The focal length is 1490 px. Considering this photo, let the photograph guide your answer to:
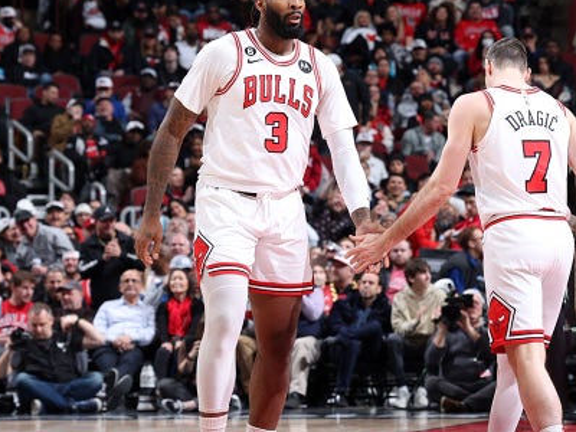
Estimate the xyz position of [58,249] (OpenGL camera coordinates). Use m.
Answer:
(-2.56, -0.38, -16.53)

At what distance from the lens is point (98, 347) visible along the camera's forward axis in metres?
14.8

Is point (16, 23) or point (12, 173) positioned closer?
point (12, 173)

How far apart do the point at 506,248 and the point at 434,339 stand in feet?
23.6

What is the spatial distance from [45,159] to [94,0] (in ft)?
13.8

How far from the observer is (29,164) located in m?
20.7

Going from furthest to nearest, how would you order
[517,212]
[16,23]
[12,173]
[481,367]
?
[16,23]
[12,173]
[481,367]
[517,212]

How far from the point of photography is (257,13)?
762 centimetres

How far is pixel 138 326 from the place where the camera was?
15.0 metres

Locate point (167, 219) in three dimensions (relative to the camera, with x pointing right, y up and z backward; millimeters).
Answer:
(-1407, -42, -17382)

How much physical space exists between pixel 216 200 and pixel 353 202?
717 mm

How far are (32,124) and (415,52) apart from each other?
5.85m

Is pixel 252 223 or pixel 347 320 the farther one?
pixel 347 320

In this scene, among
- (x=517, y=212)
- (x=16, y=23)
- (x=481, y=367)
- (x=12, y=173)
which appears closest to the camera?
(x=517, y=212)

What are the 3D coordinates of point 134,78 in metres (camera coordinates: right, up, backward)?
(-2.31, 2.07, -22.36)

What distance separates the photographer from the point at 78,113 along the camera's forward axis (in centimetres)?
2040

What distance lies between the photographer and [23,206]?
16714mm

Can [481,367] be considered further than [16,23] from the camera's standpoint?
No

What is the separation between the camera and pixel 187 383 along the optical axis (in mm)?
14606

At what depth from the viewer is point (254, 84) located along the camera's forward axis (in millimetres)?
7240

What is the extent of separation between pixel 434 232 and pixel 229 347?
10.0 metres

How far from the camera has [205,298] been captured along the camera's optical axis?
23.6 feet

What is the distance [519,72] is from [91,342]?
8.33m
